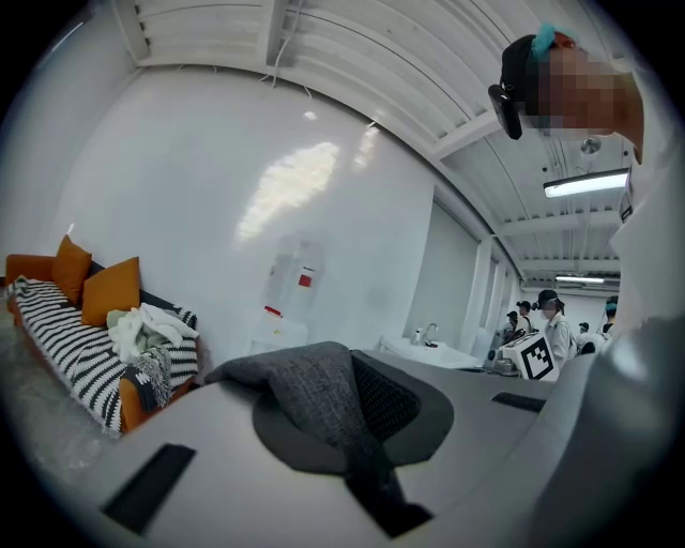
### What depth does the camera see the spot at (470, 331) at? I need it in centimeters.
217.5

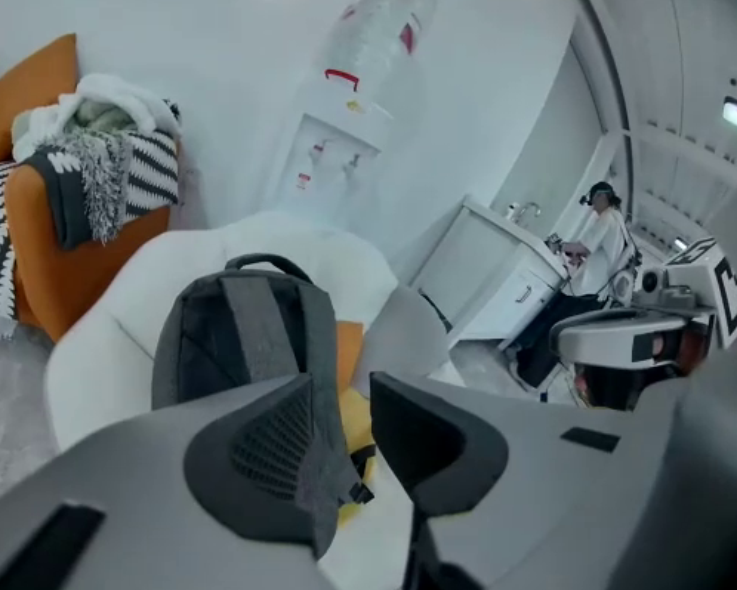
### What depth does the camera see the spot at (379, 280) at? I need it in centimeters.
61.1

